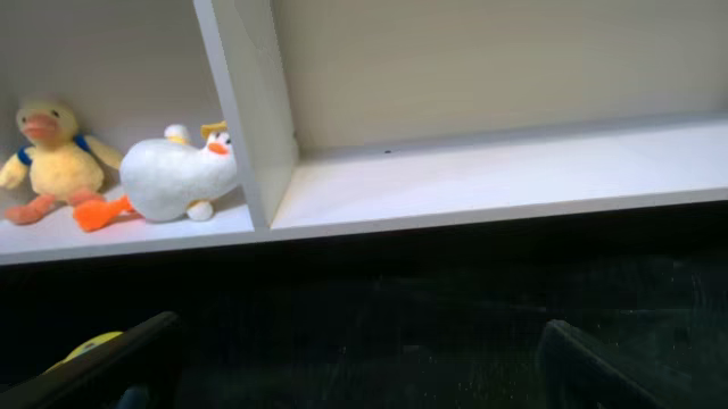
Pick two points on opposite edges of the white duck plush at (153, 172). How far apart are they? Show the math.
True size ≈ 7.3 cm
Endpoints: (150, 140), (158, 220)
Size in pixels = √((158 - 150)² + (220 - 140)²) = 80 px
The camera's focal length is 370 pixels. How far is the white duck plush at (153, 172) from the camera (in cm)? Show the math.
Distance = focal length · true size / size in pixels = 370 · 7.3 / 80 = 33.8 cm
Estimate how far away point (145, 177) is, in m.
0.324
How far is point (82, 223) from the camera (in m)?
0.352
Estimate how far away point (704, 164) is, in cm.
33.7
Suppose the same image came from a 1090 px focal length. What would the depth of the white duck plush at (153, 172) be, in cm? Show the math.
Distance = focal length · true size / size in pixels = 1090 · 7.3 / 80 = 99.5 cm
